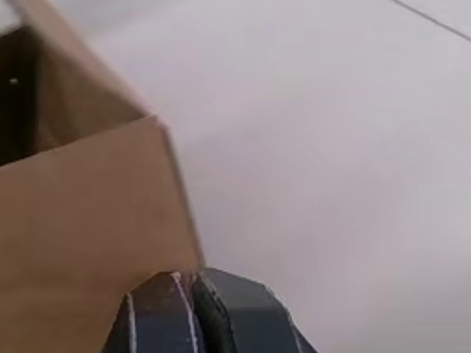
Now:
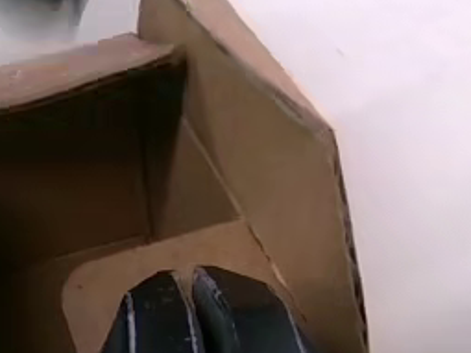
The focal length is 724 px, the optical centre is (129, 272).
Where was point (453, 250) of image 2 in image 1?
[304, 238]
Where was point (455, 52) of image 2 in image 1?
[297, 67]
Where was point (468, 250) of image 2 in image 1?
[316, 236]
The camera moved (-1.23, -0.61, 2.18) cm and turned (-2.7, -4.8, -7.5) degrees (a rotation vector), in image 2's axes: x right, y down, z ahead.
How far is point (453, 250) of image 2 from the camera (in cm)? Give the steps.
In image 1: (304, 238)
Lens distortion: small
Corrected for the turn = (304, 238) rotated by (2.7, 4.8, 7.5) degrees = (375, 230)
Shift in x = 375 - 453 = -78 px
Pixels from centre = 375 - 129 = 246 px
Depth = (focal length * move right - pixels from centre * move ahead) / shift = (724 * (-1.23) - 246 * 2.18) / (-78) = (-890.52 - 536.28) / (-78) = -1426.8 / (-78) = 18.3 cm
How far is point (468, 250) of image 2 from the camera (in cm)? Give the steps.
In image 1: (316, 236)
Lens distortion: small
Corrected for the turn = (316, 236) rotated by (2.7, 4.8, 7.5) degrees = (388, 230)
Shift in x = 388 - 468 = -80 px
Pixels from centre = 388 - 129 = 259 px
Depth = (focal length * move right - pixels from centre * move ahead) / shift = (724 * (-1.23) - 259 * 2.18) / (-80) = (-890.52 - 564.62) / (-80) = -1455.14 / (-80) = 18.2 cm
